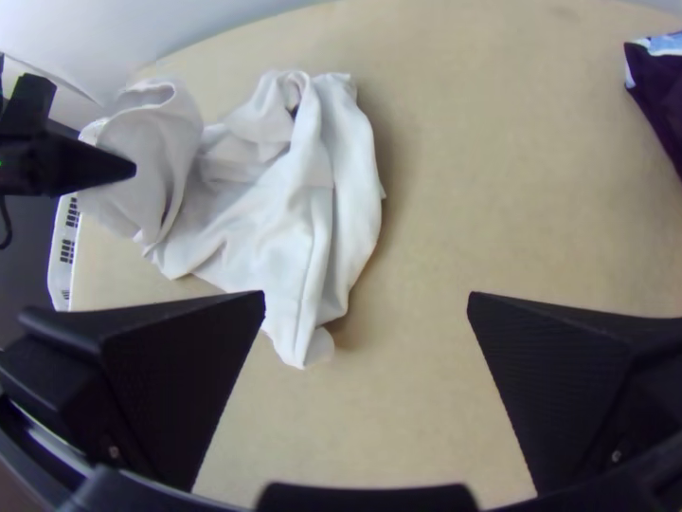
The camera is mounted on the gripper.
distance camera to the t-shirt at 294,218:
26.9 centimeters.
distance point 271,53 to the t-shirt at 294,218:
26.5 centimeters.
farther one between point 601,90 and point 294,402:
Point 294,402.
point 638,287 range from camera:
17.5 centimeters.
